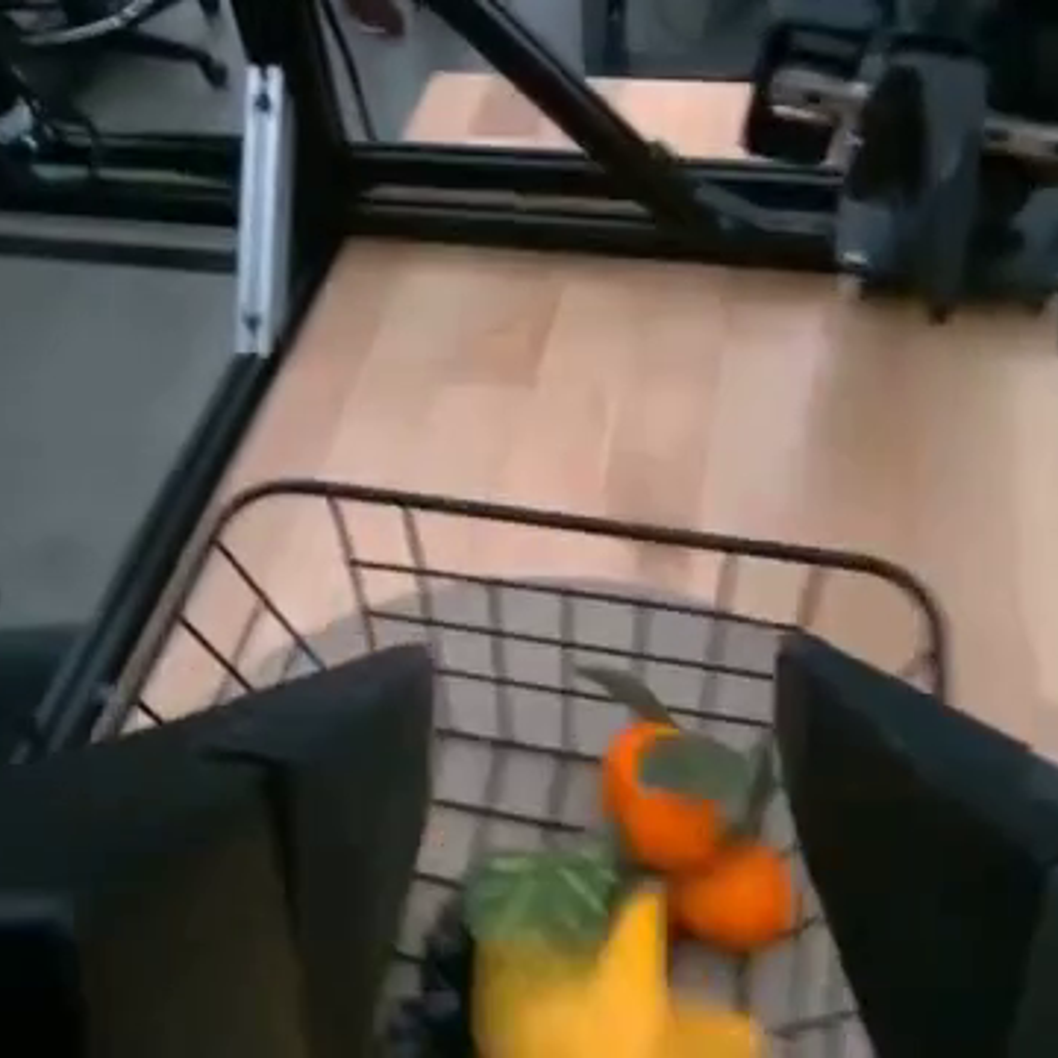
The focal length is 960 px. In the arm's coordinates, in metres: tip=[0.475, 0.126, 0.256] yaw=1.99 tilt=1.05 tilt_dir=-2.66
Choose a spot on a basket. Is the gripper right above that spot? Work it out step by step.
Basket: at (601, 677)
Spot straight below the gripper: below the picture
Offset right in the picture ≈ 0.000 m
Offset up in the picture ≈ 0.149 m
Picture right, in the arm's axes = (cos(yaw), sin(yaw)) = (cos(1.99), sin(1.99)) = (-0.407, 0.913)
Picture up, in the arm's axes = (-sin(yaw), cos(yaw)) = (-0.913, -0.407)
Move = offset right × picture right + offset up × picture up = 0.000 × (-0.407, 0.913) + 0.149 × (-0.913, -0.407) = (-0.136, -0.061) m
New position = tip + move = (0.475, 0.126) + (-0.136, -0.061) = (0.339, 0.065) m
Distance to move = √((-0.136)² + (-0.061)²) = 0.149 m
Lined up (within 0.02 m)? 0.149 ≥ 0.02, so no
